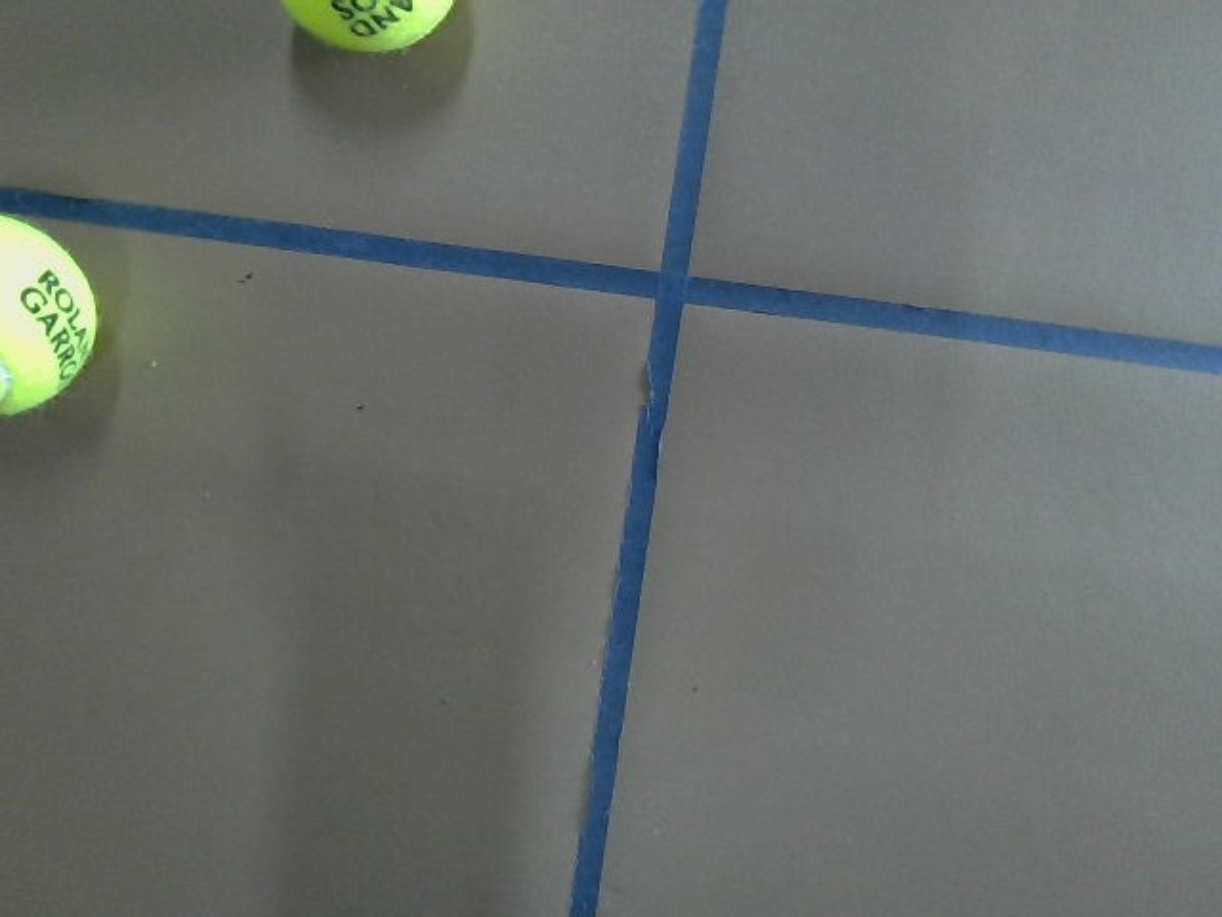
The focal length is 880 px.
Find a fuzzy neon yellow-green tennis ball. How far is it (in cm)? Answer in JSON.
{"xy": [48, 319], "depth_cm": 28.9}
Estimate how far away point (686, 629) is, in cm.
32.8
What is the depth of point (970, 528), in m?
0.32
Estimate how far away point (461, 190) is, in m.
0.33
